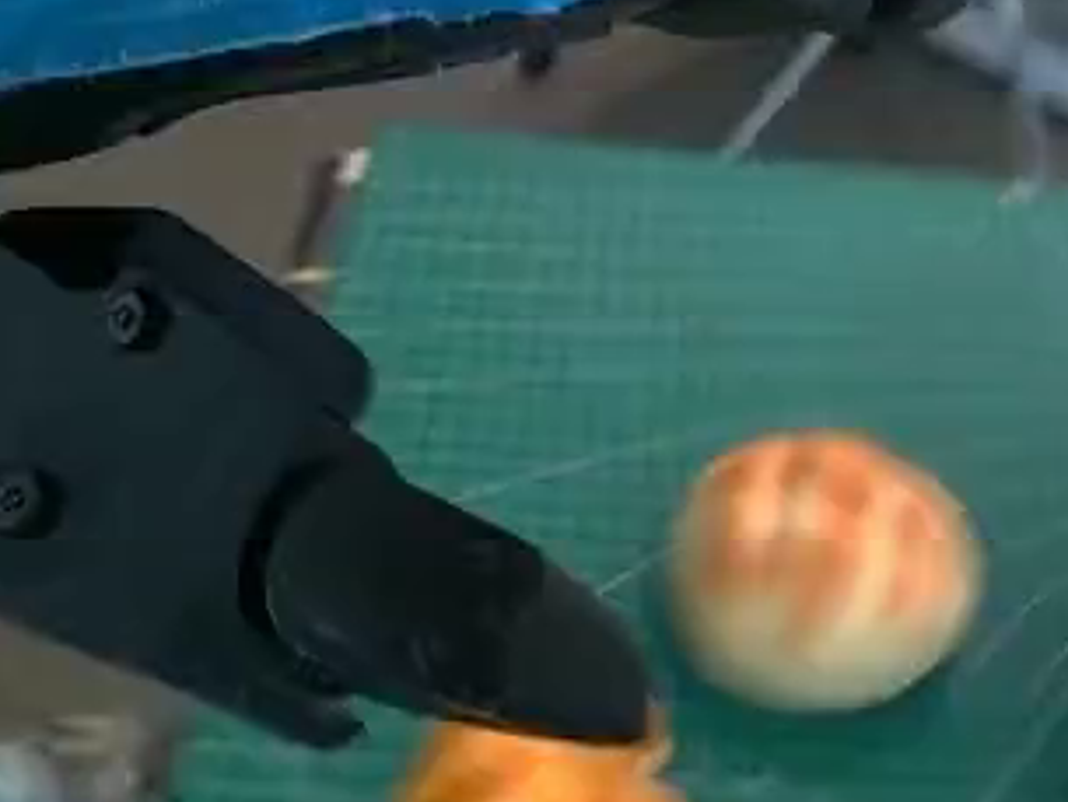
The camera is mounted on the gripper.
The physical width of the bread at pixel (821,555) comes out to 8 centimetres.
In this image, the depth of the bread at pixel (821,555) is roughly 33 centimetres.
